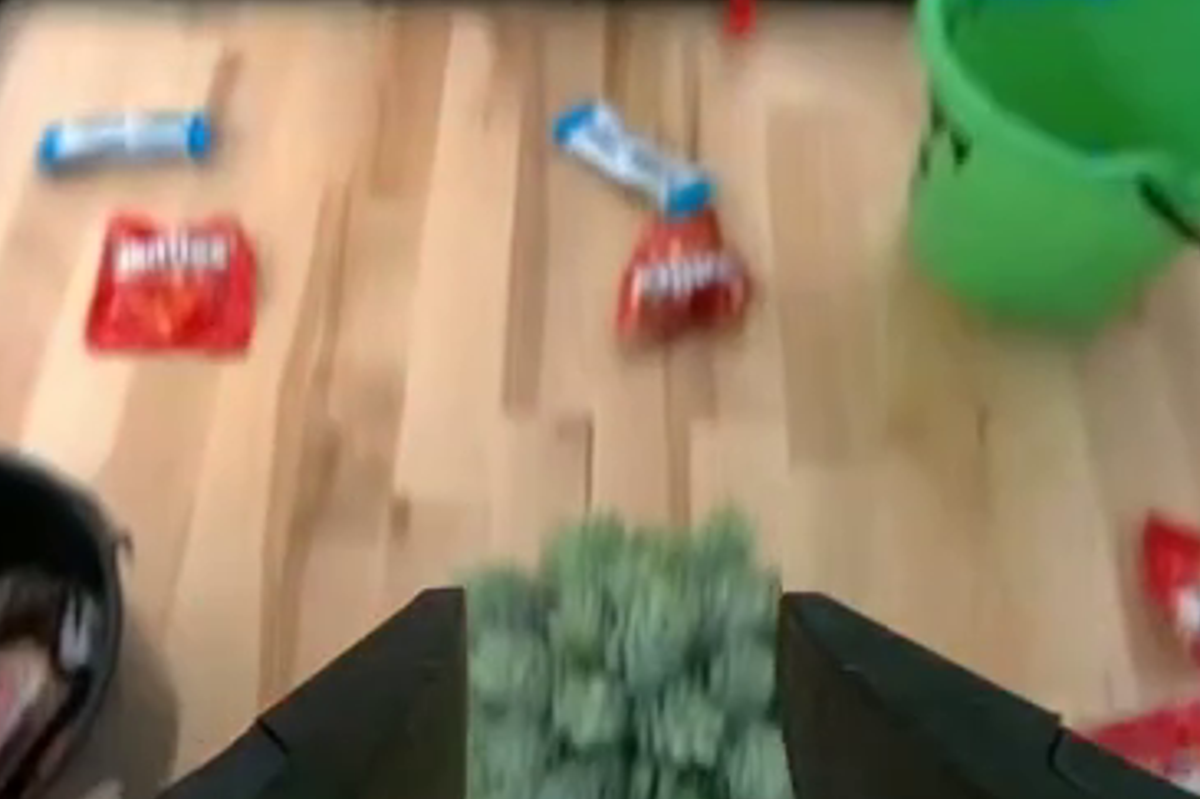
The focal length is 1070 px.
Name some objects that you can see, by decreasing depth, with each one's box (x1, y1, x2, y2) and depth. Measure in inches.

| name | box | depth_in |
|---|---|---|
| blue candy wrapper | [36, 112, 214, 174] | 22.0 |
| blue candy wrapper | [552, 99, 713, 220] | 21.9 |
| red candy packet | [85, 214, 256, 355] | 20.4 |
| red candy packet | [618, 210, 753, 342] | 19.5 |

